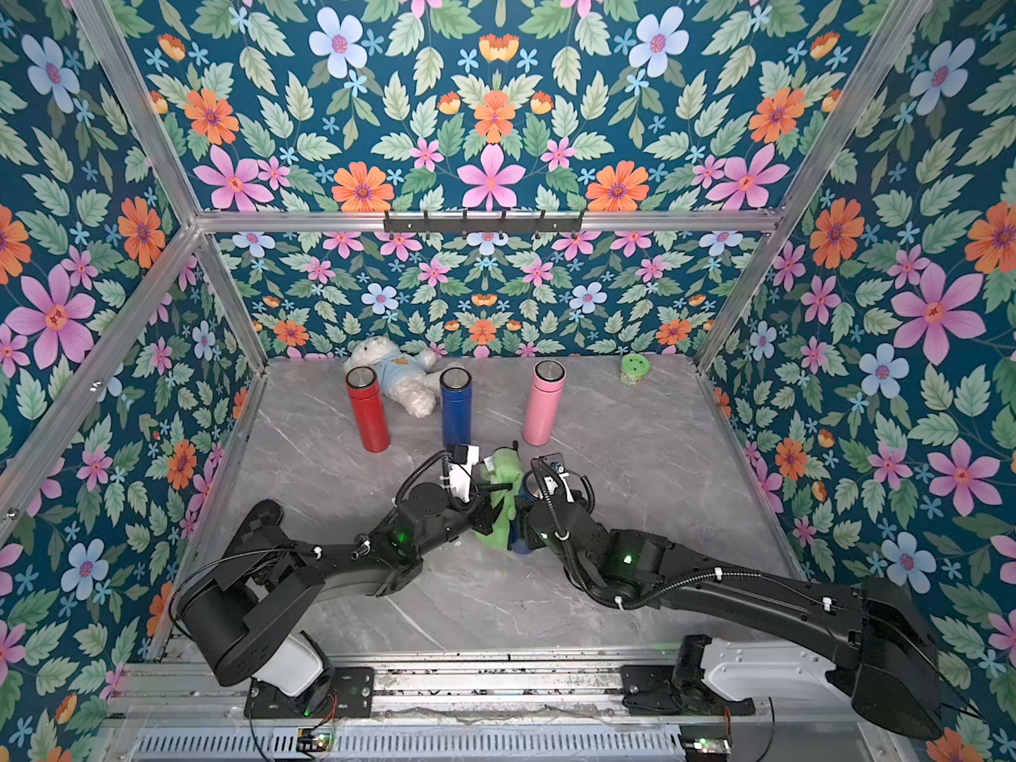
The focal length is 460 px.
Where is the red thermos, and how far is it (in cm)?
(365, 390), 89.0 cm
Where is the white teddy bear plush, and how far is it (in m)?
(406, 378), 1.078 m
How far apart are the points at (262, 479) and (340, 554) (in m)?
0.533
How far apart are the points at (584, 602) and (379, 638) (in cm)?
37.2
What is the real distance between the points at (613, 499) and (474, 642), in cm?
41.0
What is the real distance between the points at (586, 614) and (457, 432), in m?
0.435
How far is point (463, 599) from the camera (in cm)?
85.3
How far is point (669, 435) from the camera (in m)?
1.081
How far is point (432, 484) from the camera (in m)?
0.677
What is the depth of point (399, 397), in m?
1.049
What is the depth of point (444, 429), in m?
1.014
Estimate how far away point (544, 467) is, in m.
0.631
